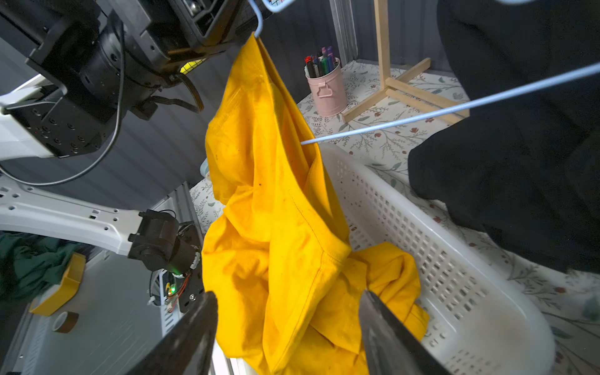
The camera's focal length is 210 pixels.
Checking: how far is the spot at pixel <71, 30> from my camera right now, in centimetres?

approx. 17 centimetres

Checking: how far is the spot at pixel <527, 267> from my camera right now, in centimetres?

approx. 27 centimetres

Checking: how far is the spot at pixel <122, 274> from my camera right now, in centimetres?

approx. 55 centimetres

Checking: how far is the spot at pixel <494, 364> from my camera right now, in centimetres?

approx. 17 centimetres

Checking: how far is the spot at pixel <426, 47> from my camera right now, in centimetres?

approx. 57 centimetres

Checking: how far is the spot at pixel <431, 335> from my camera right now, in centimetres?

approx. 26 centimetres

